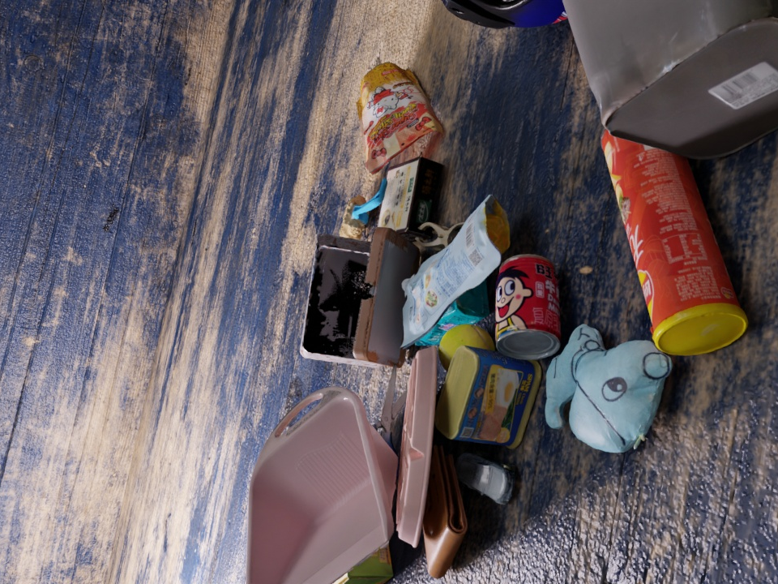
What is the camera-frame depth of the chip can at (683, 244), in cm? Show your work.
Opposite edges: (651, 147), (706, 353)
Real span across the line of sight ≈ 18.1 cm
Span in the image = √((706 - 651)² + (353 - 147)²) = 213 px
Focal length ≈ 740 px
Distance = focal length · real span / span in the image = 740 · 18.1 / 213 = 62.9 cm
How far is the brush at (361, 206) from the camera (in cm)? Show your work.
Opposite edges: (382, 177), (347, 237)
Real span across the line of sight ≈ 10.9 cm
Span in the image = √((382 - 347)² + (237 - 177)²) = 69 px
Distance = focal length · real span / span in the image = 740 · 10.9 / 69 = 116.9 cm
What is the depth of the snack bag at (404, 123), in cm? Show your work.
Opposite edges: (365, 74), (410, 146)
Real span across the line of sight ≈ 13.3 cm
Span in the image = √((410 - 365)² + (146 - 74)²) = 85 px
Distance = focal length · real span / span in the image = 740 · 13.3 / 85 = 115.8 cm
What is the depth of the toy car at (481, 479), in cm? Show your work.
Opposite edges: (456, 460), (512, 492)
Real span across the line of sight ≈ 7.0 cm
Span in the image = √((512 - 456)² + (492 - 460)²) = 64 px
Distance = focal length · real span / span in the image = 740 · 7.0 / 64 = 80.9 cm
